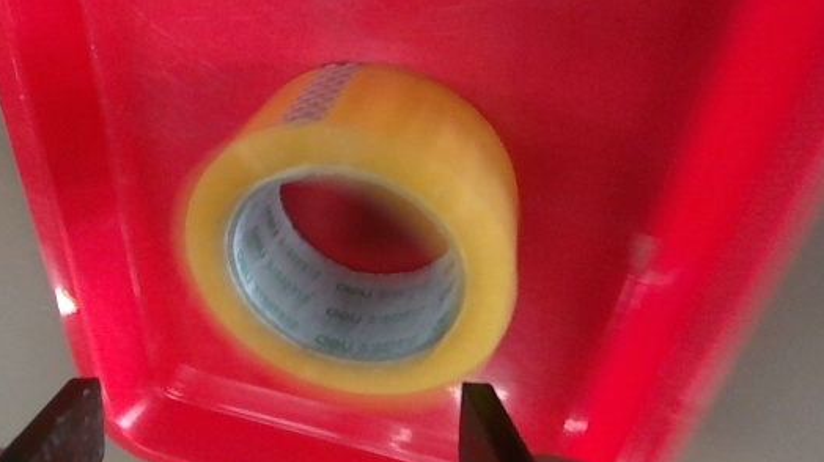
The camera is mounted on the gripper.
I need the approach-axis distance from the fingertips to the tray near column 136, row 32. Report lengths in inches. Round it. ~3 in.
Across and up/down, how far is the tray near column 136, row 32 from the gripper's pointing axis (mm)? Left: 61 mm, up: 106 mm.
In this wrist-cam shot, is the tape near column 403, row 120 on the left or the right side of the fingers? Right.
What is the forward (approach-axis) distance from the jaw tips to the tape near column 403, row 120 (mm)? ~22 mm.
